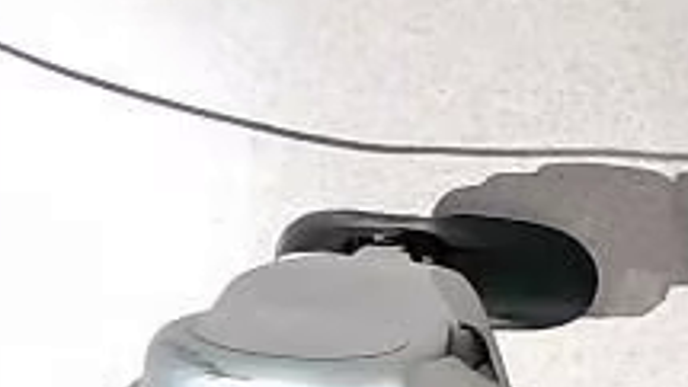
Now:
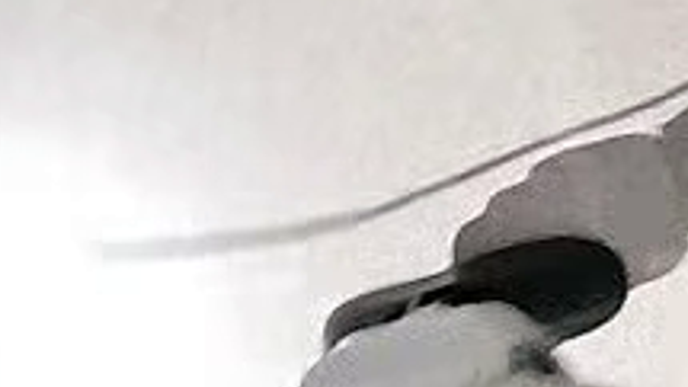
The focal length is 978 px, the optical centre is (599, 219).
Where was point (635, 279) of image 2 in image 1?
[607, 305]
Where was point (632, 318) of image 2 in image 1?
[589, 332]
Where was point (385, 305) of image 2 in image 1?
[353, 229]
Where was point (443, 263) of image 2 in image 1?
[424, 212]
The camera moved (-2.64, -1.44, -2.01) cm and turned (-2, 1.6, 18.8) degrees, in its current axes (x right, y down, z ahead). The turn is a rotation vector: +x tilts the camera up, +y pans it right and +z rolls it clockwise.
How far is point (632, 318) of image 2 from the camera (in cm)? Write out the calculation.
In image 1: (589, 332)
Lens distortion: small
With the camera's turn undone = (589, 332) rotated by (2, -1.6, -18.8) degrees = (594, 300)
Shift in x = 594 - 632 = -38 px
Pixels from centre = 594 - 599 = -5 px
Depth = (focal length * move right - pixels from centre * move ahead) / shift = (978 * (-2.64) - (-5) * (-2.01)) / (-38) = (-2581.92 - 10.05) / (-38) = -2591.97 / (-38) = 68.2 cm
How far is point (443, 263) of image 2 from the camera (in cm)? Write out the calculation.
In image 1: (424, 212)
Lens distortion: small
With the camera's turn undone = (424, 212) rotated by (2, -1.6, -18.8) degrees = (398, 240)
Shift in x = 398 - 443 = -45 px
Pixels from centre = 398 - 599 = -201 px
Depth = (focal length * move right - pixels from centre * move ahead) / shift = (978 * (-2.64) - (-201) * (-2.01)) / (-45) = (-2581.92 - 404.01) / (-45) = -2985.93 / (-45) = 66.4 cm
